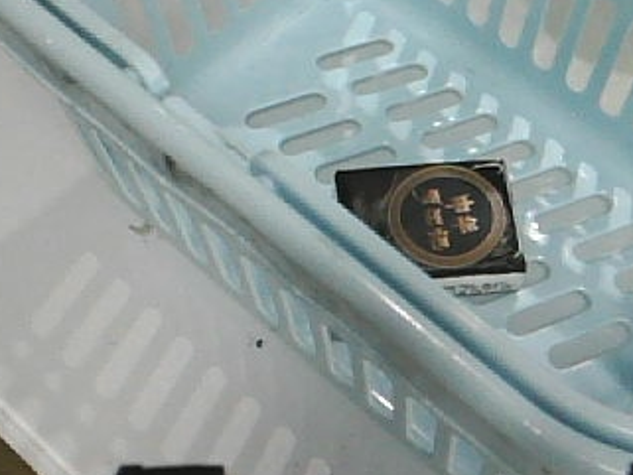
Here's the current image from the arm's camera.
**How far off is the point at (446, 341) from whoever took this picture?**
It's about 20.1 centimetres away.

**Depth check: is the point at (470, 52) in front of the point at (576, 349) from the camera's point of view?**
No

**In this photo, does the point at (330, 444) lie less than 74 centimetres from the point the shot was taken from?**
Yes

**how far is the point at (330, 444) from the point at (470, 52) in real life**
20.0 centimetres

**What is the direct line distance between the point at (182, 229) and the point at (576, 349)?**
That's roughly 16.6 centimetres.

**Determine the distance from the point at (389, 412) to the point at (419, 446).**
Best guess: 1.7 centimetres.

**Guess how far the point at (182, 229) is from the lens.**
Estimated at 39.1 centimetres.

